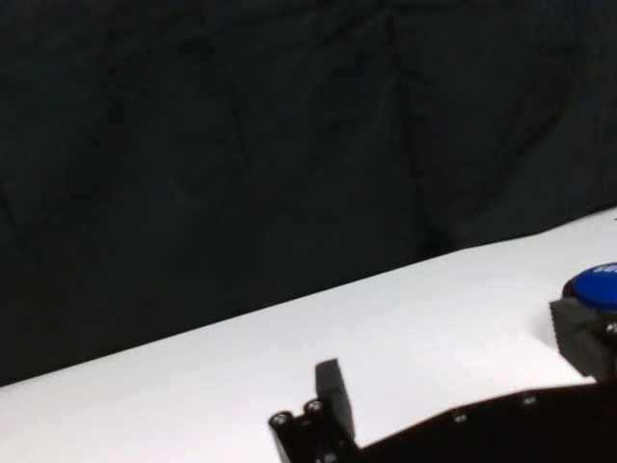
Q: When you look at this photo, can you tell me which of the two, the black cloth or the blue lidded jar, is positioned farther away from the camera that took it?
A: the black cloth
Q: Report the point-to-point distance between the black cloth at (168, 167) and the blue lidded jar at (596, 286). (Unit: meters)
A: 0.355 m
